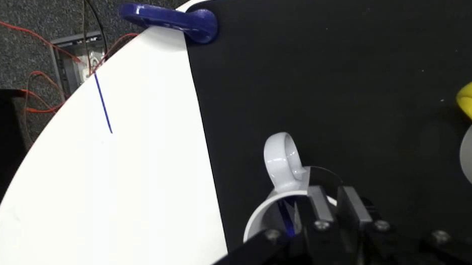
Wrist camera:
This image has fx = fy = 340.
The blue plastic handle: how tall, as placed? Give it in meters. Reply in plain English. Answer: Its top is 0.034 meters up.
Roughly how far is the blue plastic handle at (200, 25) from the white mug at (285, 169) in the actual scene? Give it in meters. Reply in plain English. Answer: Straight line: 0.163 meters.
